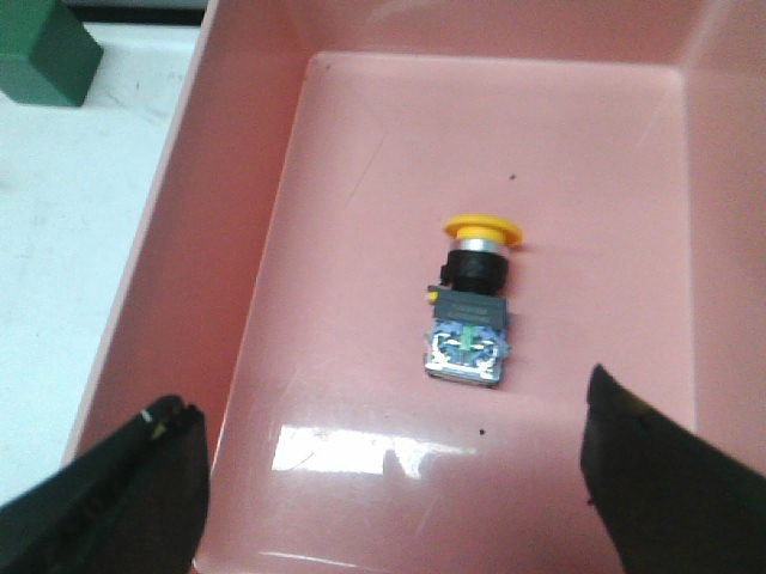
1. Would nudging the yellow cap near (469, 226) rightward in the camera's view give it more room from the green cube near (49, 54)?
Yes
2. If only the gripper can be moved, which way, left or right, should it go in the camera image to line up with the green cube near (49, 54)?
Left
